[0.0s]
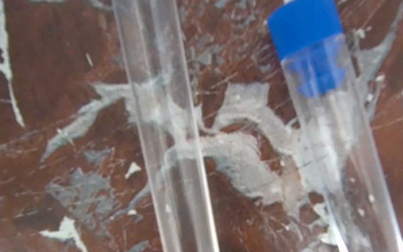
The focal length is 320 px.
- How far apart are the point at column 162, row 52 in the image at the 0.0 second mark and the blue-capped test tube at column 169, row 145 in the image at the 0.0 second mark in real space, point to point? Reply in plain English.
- 23 mm
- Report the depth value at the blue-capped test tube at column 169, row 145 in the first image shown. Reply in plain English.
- It's about 91 mm away.
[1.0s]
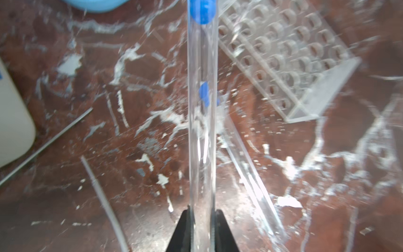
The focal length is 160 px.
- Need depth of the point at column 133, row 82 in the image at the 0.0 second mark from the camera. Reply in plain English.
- The camera is 92 mm from the point at column 133, row 82 in the image at the 0.0 second mark.
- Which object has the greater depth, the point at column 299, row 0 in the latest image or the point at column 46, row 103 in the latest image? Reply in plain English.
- It's the point at column 299, row 0 in the latest image.
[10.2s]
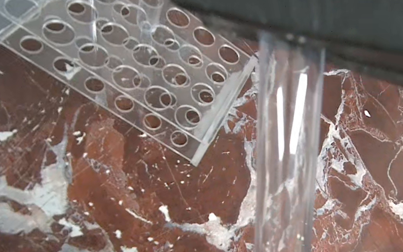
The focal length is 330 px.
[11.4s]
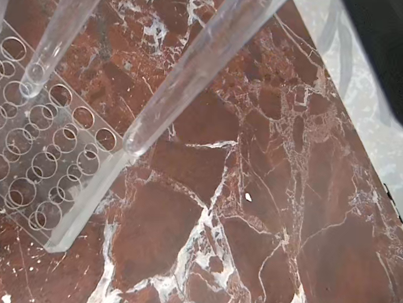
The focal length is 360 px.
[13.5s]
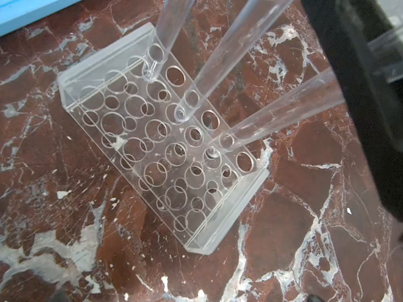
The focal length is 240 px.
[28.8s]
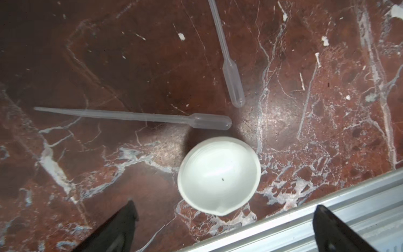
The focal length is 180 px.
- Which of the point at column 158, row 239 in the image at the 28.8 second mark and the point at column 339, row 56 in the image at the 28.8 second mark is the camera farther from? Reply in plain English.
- The point at column 158, row 239 in the image at the 28.8 second mark is further away.
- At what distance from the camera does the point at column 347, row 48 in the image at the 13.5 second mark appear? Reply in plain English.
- Looks like 84 mm.
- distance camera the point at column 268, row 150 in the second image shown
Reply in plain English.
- 166 mm, roughly.
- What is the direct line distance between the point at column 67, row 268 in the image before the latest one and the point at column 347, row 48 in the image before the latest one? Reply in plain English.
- approx 172 mm
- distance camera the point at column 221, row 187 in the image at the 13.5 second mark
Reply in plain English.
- The point at column 221, row 187 in the image at the 13.5 second mark sits about 199 mm away.
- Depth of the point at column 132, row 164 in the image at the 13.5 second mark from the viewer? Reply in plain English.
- 174 mm or so.
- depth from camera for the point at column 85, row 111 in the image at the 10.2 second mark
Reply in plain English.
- The depth is 229 mm.
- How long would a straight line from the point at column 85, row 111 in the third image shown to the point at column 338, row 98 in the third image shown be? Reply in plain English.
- Best guess: 206 mm.
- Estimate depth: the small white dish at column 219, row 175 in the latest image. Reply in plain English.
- Around 166 mm.
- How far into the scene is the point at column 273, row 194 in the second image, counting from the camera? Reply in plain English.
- About 163 mm.
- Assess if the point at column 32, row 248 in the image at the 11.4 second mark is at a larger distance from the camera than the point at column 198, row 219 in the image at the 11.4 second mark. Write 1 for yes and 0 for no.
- 0
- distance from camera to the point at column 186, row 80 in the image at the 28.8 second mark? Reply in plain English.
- Around 144 mm.
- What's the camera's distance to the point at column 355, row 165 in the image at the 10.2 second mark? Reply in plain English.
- It's 265 mm away.
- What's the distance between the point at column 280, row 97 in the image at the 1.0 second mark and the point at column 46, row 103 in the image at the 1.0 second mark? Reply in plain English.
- It comes to 219 mm.
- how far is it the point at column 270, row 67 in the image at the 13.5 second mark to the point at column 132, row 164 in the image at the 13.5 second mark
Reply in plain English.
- Estimated: 181 mm.
